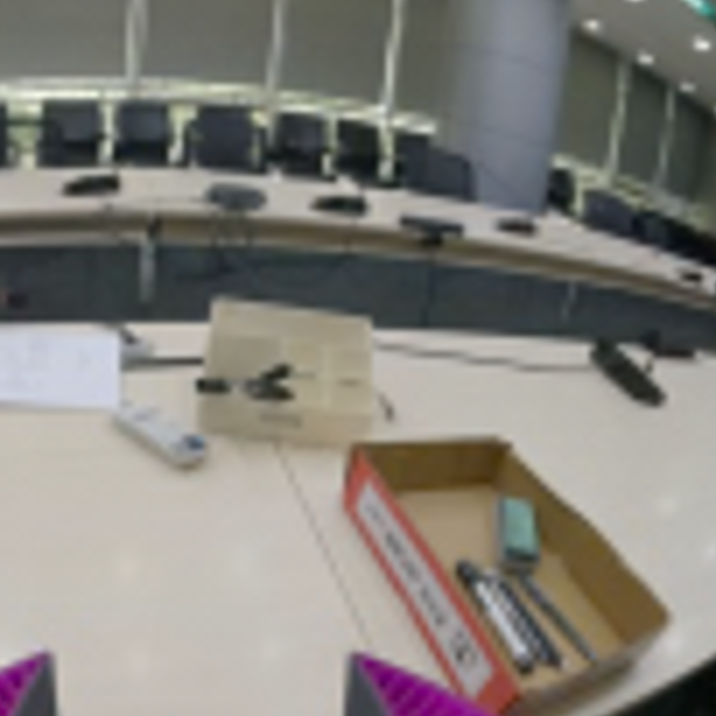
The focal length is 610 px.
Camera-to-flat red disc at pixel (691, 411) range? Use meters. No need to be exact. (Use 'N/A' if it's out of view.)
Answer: N/A
Give the pixel coordinates of a large pale table. (Use 'N/A' if it's out of view.)
Answer: (193, 565)
How far is the surface at (157, 179) to the surface at (94, 235)? Use meters. No need to be exact.
Answer: That's roughly 0.7 meters.
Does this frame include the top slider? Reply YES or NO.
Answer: NO
Between the surface at (396, 3) and the surface at (73, 494), which is at greater depth?
Answer: The surface at (396, 3) is farther.
Do you see an open cardboard box anywhere? Reply YES or NO.
Answer: YES
